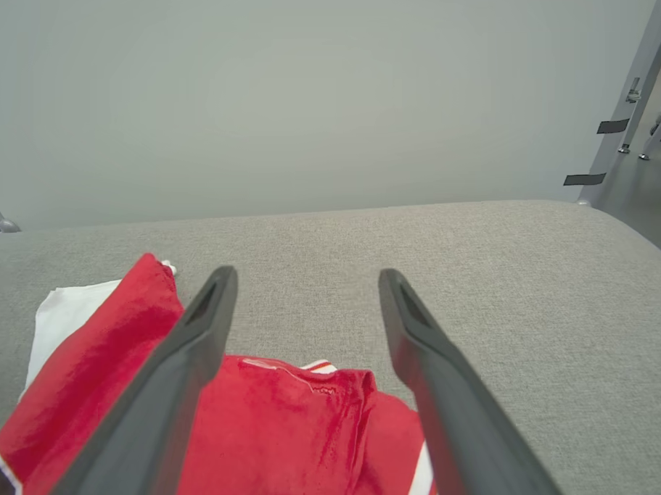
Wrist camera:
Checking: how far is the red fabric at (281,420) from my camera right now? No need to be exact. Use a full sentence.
From where the picture was taken, the red fabric at (281,420) is about 198 millimetres away.
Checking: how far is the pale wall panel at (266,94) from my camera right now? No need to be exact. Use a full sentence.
From where the picture was taken, the pale wall panel at (266,94) is about 559 millimetres away.
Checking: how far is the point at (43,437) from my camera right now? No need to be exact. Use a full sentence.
From where the picture was taken, the point at (43,437) is about 169 millimetres away.
